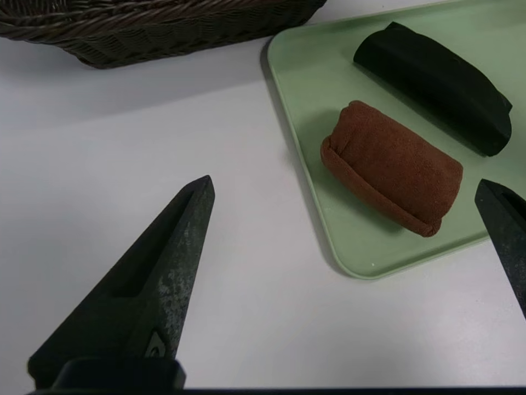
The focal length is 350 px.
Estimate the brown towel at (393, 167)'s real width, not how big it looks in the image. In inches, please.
2.8 in
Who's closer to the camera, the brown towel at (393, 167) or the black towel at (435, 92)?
the brown towel
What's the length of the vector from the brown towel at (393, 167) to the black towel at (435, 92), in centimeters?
11.1 cm
